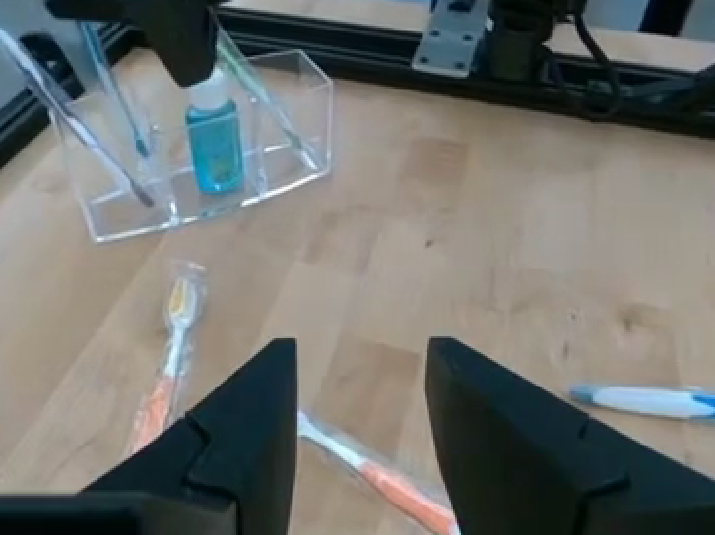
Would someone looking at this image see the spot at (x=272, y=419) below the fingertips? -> Yes.
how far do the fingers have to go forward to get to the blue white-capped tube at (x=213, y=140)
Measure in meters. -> 0.330 m.
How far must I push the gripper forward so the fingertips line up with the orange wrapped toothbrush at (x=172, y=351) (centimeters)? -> About 23.2 cm, forward only.
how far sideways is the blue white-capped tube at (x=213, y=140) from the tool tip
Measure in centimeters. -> Should be 6.8 cm left.
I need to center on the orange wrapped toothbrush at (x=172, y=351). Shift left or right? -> Left!
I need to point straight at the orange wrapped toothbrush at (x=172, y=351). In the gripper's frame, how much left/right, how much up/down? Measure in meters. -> You'd move 0.084 m left and 0.128 m down.
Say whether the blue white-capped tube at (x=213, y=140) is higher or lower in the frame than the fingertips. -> The blue white-capped tube at (x=213, y=140) is higher in the frame.
